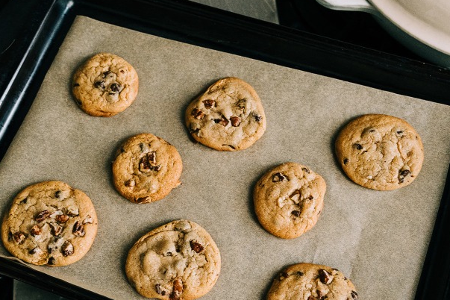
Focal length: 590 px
How far is the chocolate chip cookie at (49, 225) from me, looking through this camera? A rough figure will do.
Answer:
Around 19 inches
what is distance of the parchment paper at (227, 190) to the camera
A rough figure will do.
Answer:
Around 20 inches
Camera-to-pixel (365, 75) range? A rough figure will do.
Answer:
Around 20 inches
Check whether the distance from the camera to pixel (48, 208) is below 40 inches.
Answer:
Yes
